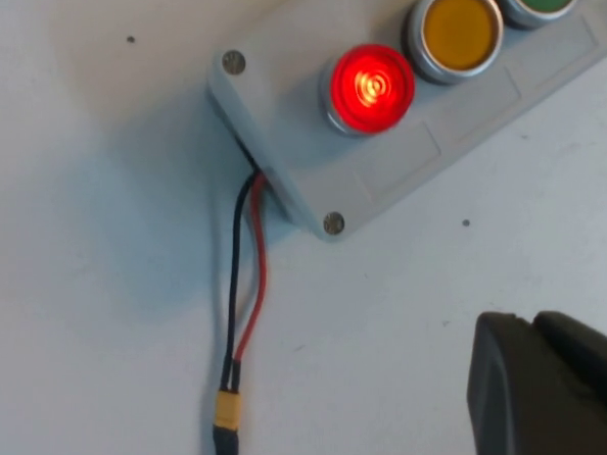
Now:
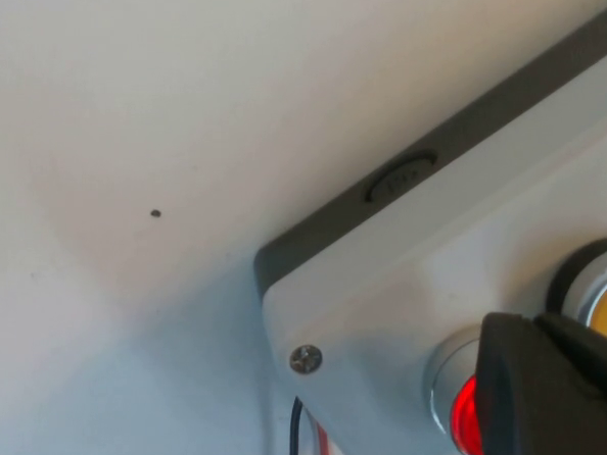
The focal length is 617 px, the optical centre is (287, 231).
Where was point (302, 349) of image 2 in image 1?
[231, 54]
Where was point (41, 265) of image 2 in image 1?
[41, 73]
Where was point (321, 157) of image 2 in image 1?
[259, 11]
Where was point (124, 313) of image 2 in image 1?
[101, 120]
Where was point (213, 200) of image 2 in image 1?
[176, 36]
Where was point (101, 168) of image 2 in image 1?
[94, 2]
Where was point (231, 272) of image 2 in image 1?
[187, 96]
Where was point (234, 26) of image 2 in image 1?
out of view
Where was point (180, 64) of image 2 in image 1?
out of view
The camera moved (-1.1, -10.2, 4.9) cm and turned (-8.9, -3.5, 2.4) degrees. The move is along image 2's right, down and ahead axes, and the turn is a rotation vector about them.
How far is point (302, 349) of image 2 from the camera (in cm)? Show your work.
In image 1: (231, 54)
Lens distortion: small
With the camera's turn undone = (231, 54) rotated by (8.9, 3.5, -2.4) degrees = (257, -53)
Parallax in y = -53 - 349 = -402 px
Pixels from centre = -53 - 231 = -284 px
Depth = (focal length * move down - pixels from centre * move ahead) / parallax = (617 * (-10.2) - (-284) * 4.9) / (-402) = (-6293.4 - (-1391.6)) / (-402) = -4901.8 / (-402) = 12.2 cm
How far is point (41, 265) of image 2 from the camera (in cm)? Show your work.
In image 1: (41, 73)
Lens distortion: small
With the camera's turn undone = (41, 73) rotated by (8.9, 3.5, -2.4) degrees = (64, -19)
Parallax in y = -19 - 265 = -284 px
Pixels from centre = -19 - 231 = -250 px
Depth = (focal length * move down - pixels from centre * move ahead) / parallax = (617 * (-10.2) - (-250) * 4.9) / (-284) = (-6293.4 - (-1225)) / (-284) = -5068.4 / (-284) = 17.8 cm
